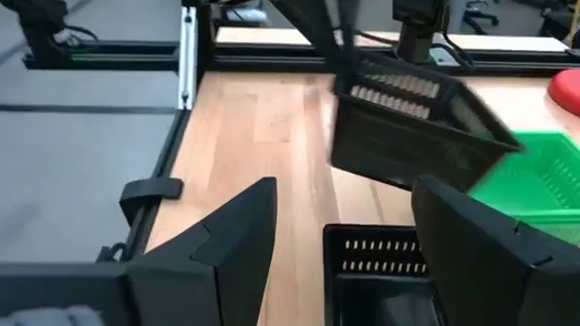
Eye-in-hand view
| distance, fingertips to the corner black basket seen at (380, 288) | 23 centimetres |
| the green basket seen at (547, 186) forward offset from the jaw tips along the approach axis | 25 centimetres |
| the green basket seen at (547, 186) horizontal offset from tool tip | 25 centimetres to the right |
